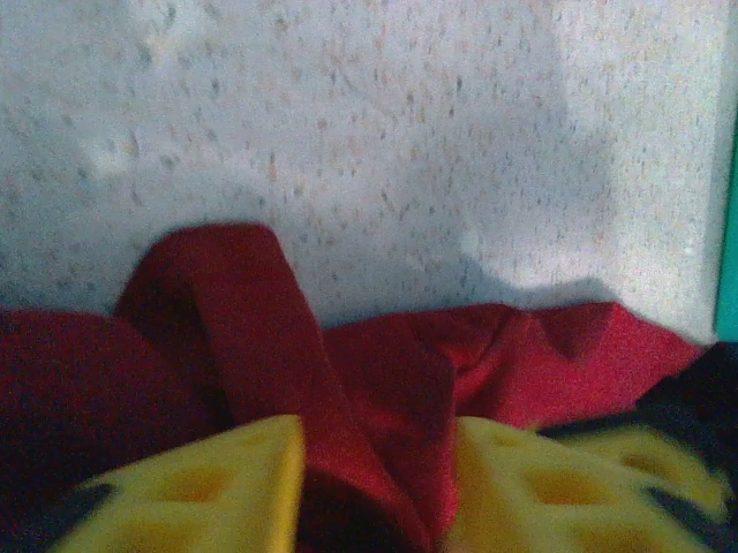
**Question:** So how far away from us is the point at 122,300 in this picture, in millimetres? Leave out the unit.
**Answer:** 124

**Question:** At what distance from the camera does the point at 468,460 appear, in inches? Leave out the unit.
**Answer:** 3.2

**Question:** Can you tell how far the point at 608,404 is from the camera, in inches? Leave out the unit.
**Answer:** 11.6

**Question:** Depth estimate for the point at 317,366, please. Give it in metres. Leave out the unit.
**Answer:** 0.111

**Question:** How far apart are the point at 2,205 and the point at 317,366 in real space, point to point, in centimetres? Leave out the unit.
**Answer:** 8.4

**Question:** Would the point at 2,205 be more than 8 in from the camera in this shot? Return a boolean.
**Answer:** False

